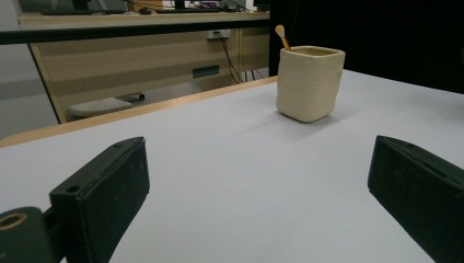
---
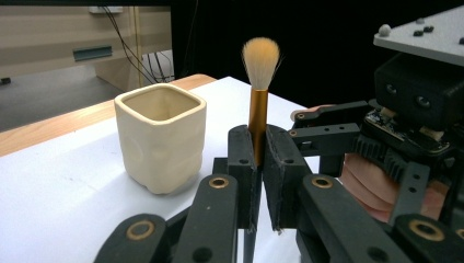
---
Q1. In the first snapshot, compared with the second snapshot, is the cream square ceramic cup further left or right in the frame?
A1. right

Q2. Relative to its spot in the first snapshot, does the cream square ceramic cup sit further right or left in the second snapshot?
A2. left

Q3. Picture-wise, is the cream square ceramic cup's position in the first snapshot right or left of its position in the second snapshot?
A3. right

